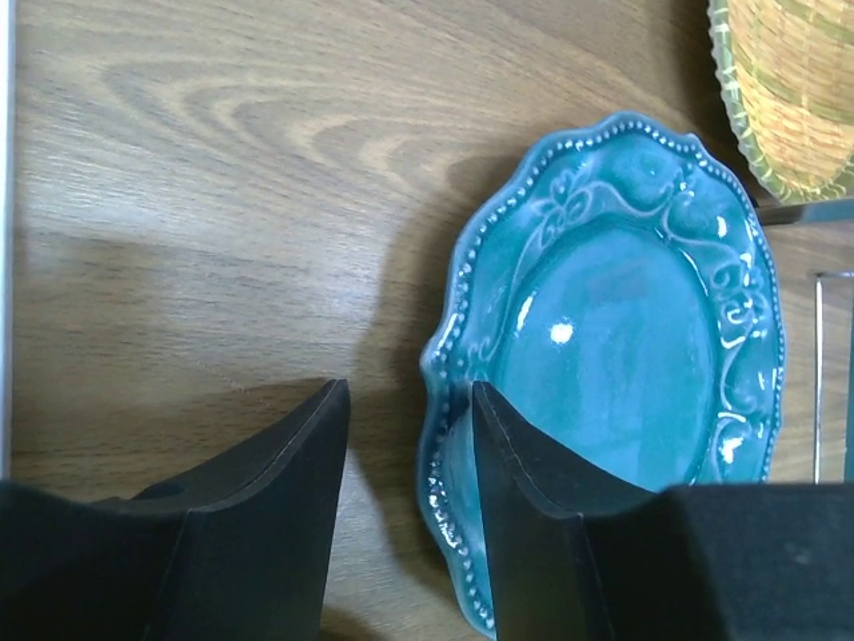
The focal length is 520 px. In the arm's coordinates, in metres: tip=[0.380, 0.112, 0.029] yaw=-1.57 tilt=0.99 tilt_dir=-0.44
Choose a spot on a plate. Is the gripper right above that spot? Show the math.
Plate: at (611, 299)
Spot straight below the gripper: (383, 387)
Offset right in the picture ≈ 0.084 m
Offset up in the picture ≈ 0.028 m
Picture right, in the arm's axes = (cos(yaw), sin(yaw)) = (cos(-1.57), sin(-1.57)) = (0.001, -1.000)
Picture up, in the arm's axes = (-sin(yaw), cos(yaw)) = (1.000, 0.001)
Move = offset right × picture right + offset up × picture up = 0.084 × (0.001, -1.000) + 0.028 × (1.000, 0.001) = (0.028, -0.084) m
New position = tip + move = (0.380, 0.112) + (0.028, -0.084) = (0.408, 0.028) m
Length of the move = √(0.028² + (-0.084)²) = 0.089 m
Lined up (within 0.02 m)? 0.089 ≥ 0.02, so no
